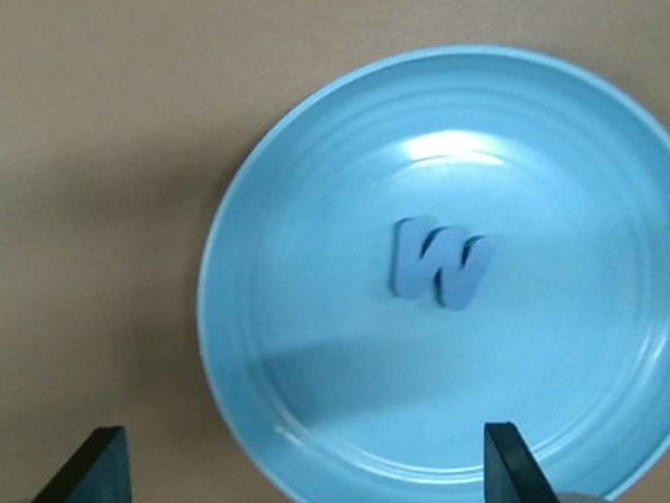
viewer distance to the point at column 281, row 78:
23 cm
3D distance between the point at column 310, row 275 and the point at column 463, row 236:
6 cm
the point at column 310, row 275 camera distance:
24 cm
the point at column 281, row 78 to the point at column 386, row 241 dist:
8 cm
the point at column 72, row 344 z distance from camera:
26 cm
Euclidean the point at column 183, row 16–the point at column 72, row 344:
14 cm
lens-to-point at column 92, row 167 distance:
24 cm
